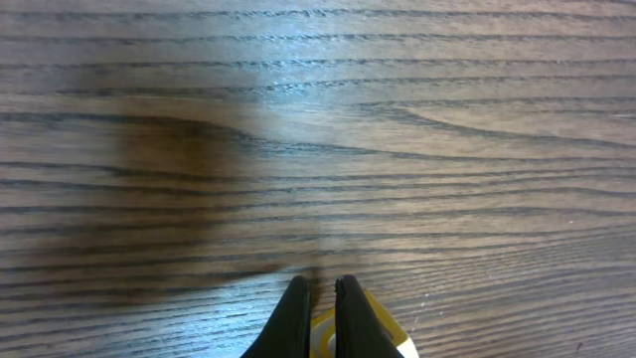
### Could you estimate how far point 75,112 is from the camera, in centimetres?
8.2 centimetres.

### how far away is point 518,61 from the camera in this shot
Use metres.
0.121 metres.

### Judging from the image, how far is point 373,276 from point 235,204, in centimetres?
5.7 centimetres.

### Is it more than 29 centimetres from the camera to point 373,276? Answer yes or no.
No.

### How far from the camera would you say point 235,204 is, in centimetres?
9.9 centimetres.

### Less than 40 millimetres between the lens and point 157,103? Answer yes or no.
No.

